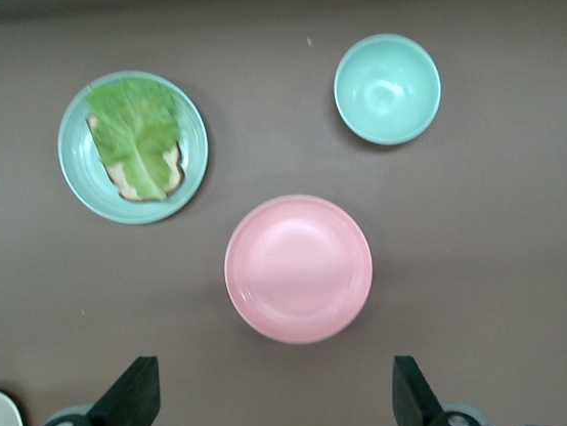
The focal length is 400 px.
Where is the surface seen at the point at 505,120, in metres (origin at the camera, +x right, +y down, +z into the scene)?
(0.311, -0.130, 0.540)

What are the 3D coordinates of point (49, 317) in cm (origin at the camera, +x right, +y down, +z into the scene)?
(-33.2, 14.9, 57.5)

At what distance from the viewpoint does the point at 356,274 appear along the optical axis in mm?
544

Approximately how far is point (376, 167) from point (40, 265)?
0.494 metres

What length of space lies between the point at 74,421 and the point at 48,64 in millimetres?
596

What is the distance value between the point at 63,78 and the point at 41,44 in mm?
56

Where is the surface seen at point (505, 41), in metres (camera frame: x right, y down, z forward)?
(0.310, -0.240, 0.538)

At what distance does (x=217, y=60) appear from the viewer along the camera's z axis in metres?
0.557

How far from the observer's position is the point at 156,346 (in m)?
0.569

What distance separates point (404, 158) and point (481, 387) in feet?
1.131

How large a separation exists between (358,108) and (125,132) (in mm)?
312

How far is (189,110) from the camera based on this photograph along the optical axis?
546 mm

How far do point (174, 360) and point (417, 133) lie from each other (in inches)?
17.91

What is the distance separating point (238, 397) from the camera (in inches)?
22.23

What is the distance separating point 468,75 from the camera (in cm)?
54.2

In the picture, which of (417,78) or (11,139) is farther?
(11,139)

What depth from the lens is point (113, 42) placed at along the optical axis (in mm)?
564

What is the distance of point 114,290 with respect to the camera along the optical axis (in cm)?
57.0

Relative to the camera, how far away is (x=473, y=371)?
0.548 m

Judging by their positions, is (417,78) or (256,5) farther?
(256,5)
